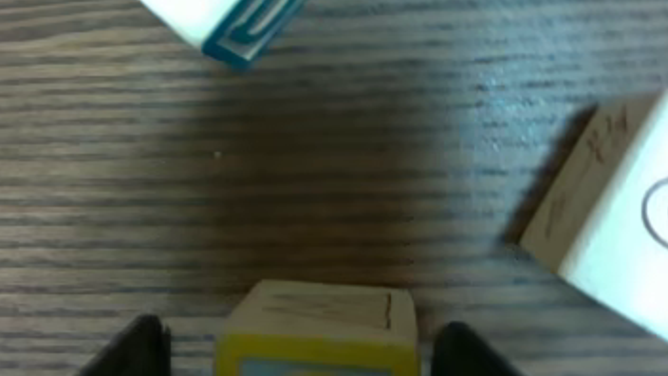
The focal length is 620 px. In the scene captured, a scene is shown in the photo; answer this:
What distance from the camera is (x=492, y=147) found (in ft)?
0.390

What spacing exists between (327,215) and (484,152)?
1.29 inches

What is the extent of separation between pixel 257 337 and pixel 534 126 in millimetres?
67

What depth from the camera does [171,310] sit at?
0.417 feet

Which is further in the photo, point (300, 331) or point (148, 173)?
point (148, 173)

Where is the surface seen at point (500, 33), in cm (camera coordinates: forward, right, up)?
(11.7, 3.2, 3.0)

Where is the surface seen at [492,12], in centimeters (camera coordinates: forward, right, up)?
(11.7, 3.1, 3.4)

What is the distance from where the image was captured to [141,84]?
4.90 inches

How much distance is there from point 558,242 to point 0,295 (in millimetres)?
111

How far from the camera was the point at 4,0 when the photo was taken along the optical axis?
0.413 feet

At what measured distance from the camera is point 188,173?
0.409ft

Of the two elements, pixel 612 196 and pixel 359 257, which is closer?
pixel 612 196

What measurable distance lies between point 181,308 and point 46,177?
3.9cm

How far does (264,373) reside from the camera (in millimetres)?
85

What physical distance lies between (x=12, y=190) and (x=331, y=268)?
0.227 feet

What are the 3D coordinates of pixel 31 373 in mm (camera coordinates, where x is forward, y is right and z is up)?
(131, -64, -39)

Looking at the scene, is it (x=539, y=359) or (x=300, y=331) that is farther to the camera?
(x=539, y=359)

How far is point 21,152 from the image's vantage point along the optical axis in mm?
128

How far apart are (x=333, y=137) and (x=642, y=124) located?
0.182 ft

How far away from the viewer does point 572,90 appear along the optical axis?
117 mm

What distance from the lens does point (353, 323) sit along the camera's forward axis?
0.309 ft
